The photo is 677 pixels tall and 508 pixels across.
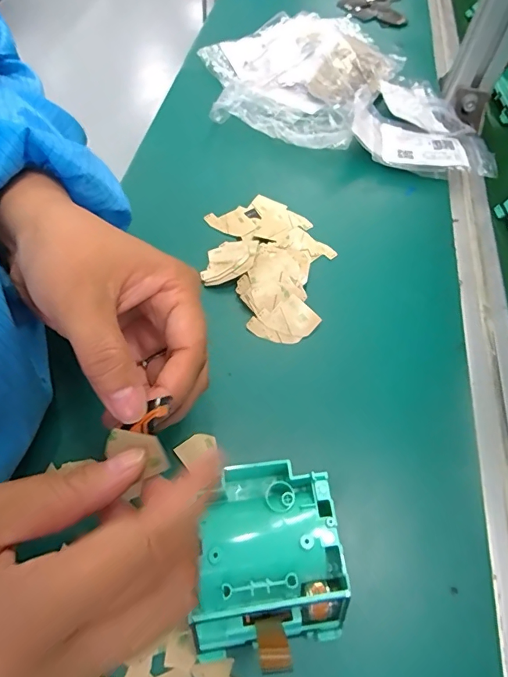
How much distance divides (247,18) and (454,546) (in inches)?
52.11

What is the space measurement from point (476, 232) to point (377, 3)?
427 mm

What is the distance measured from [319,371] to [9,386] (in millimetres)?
187

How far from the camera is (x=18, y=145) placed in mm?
221

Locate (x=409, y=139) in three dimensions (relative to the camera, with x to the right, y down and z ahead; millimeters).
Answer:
(157, -202, 425)

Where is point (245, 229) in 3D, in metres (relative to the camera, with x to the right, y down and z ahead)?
(-0.007, -0.093, 0.369)

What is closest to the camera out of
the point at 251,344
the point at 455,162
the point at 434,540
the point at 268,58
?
the point at 434,540

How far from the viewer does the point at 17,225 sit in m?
0.22

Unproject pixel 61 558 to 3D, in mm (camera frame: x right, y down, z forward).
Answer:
(-58, 65, 141)

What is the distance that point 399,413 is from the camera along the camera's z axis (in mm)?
298

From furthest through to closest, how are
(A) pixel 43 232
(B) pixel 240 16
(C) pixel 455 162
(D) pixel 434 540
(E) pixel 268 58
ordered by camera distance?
(B) pixel 240 16
(E) pixel 268 58
(C) pixel 455 162
(D) pixel 434 540
(A) pixel 43 232

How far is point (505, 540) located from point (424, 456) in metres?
0.06

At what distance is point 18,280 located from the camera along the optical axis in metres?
0.23

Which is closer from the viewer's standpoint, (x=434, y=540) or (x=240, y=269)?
(x=434, y=540)

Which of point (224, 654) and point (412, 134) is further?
point (412, 134)

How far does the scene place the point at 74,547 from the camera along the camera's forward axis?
14.4cm

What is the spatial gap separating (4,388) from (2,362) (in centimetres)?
1.4

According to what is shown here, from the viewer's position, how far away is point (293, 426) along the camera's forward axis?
0.30 m

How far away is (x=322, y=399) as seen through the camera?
0.30 metres

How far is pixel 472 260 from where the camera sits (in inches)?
14.39

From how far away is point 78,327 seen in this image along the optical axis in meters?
0.19

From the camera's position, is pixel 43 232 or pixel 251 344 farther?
pixel 251 344

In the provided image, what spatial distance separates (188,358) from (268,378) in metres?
0.11
